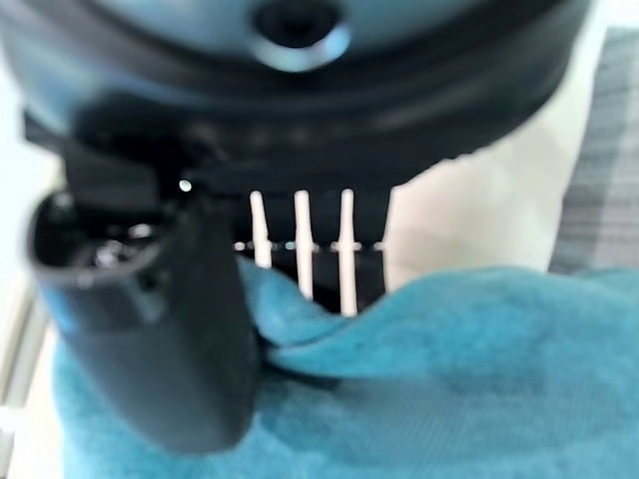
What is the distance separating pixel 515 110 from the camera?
0.200 feet

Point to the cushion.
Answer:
(449,379)

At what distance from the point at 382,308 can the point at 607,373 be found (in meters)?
0.065

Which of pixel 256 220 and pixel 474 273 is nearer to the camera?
pixel 474 273

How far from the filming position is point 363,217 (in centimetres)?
11.1

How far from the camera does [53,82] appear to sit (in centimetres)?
4.8

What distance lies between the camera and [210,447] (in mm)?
86

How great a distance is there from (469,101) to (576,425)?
0.320ft

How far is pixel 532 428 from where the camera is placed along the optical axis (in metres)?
0.089

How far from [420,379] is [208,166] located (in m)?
0.090

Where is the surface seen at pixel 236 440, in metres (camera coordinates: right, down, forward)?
(-0.025, 0.057, 0.089)

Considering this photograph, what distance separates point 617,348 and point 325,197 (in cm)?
9.6

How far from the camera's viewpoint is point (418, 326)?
0.088 m

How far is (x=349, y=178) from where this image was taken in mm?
73

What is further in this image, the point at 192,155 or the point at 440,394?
the point at 440,394

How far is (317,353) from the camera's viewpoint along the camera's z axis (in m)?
0.092

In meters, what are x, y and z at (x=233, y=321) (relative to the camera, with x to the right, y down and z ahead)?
(-0.023, 0.019, 0.080)

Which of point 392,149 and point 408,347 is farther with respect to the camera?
point 408,347
